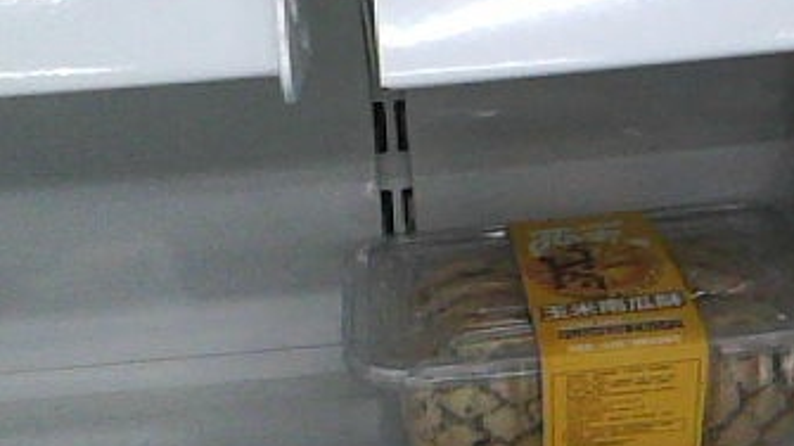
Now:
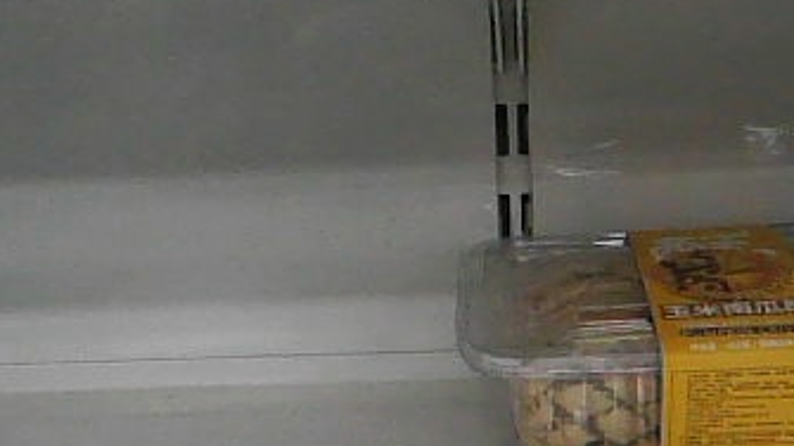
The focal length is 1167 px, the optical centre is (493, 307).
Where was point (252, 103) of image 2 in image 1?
[120, 110]
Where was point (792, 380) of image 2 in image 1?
[664, 375]
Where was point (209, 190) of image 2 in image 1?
[82, 199]
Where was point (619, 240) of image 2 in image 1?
[500, 234]
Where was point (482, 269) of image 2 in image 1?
[366, 270]
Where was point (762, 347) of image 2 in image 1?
[634, 346]
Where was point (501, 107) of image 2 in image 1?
[378, 105]
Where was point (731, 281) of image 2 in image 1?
[606, 276]
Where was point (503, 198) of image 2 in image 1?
[385, 193]
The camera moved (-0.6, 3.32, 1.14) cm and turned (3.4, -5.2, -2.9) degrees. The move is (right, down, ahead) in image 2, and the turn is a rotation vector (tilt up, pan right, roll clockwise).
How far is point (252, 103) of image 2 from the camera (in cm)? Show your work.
In image 1: (120, 110)
Lens distortion: small
With the camera's turn undone = (120, 110) rotated by (-3.4, 5.2, 2.9) degrees = (245, 169)
Shift in y = 169 − 103 = 66 px
Pixels from centre = 169 − 307 = -138 px
Depth = (focal length × move down − pixels from centre × move ahead) ÷ shift = (1167 × 3.32 − (-138) × 1.14) ÷ 66 = (3874.44 − (-157.32)) ÷ 66 = 4031.76 ÷ 66 = 61.1 cm
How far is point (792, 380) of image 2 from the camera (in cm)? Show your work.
In image 1: (664, 375)
Lens distortion: small
With the camera's turn undone = (664, 375) rotated by (-3.4, 5.2, 2.9) degrees = (770, 458)
Shift in y = 458 − 380 = 78 px
Pixels from centre = 458 − 307 = 151 px
Depth = (focal length × move down − pixels from centre × move ahead) ÷ shift = (1167 × 3.32 − 151 × 1.14) ÷ 78 = (3874.44 − 172.14) ÷ 78 = 3702.3 ÷ 78 = 47.5 cm
